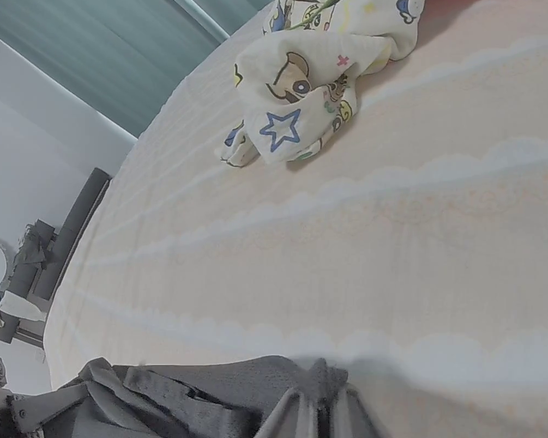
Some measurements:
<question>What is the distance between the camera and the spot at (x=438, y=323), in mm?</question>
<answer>80 mm.</answer>
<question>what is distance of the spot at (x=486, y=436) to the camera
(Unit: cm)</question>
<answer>5.2 cm.</answer>
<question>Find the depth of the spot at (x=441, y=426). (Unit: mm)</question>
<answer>62 mm.</answer>
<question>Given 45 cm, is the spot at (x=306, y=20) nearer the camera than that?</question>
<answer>Yes.</answer>
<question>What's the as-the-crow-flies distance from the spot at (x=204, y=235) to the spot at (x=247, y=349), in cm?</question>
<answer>12.2 cm.</answer>
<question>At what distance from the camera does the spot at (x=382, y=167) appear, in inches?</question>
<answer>5.2 in.</answer>
